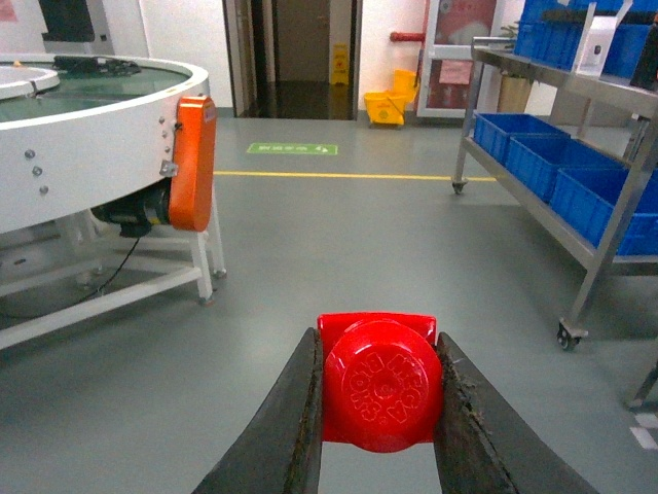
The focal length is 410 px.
Tell me the distance from the viewpoint to point (579, 348). I need it in meters.
1.58
In terms of depth, which comes first from the camera: point (528, 28) or point (159, 204)?
point (159, 204)
Point (581, 170) farther than point (453, 431) by? I need it in meters.
1.62
What's the z-distance of point (162, 146) from the camera? I need it in meters.
1.30
depth from camera for point (148, 125)
I need it in meters.
1.22
